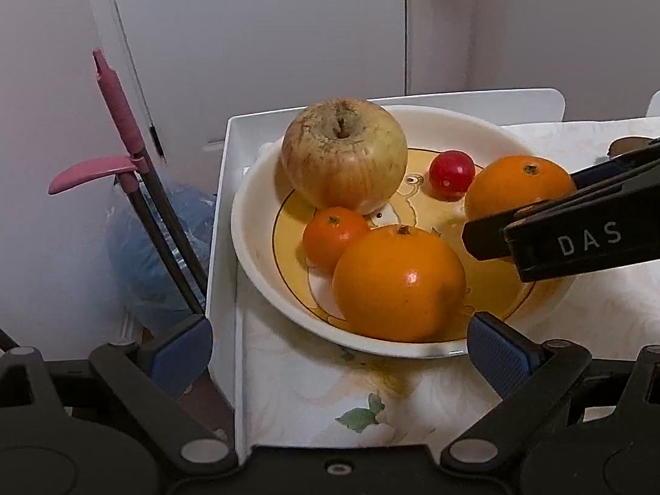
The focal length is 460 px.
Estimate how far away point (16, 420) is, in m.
0.057
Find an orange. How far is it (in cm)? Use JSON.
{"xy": [398, 285], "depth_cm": 18.6}
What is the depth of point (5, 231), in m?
0.602
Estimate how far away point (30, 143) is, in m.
0.701
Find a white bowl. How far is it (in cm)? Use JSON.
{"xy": [429, 128], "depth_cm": 32.2}
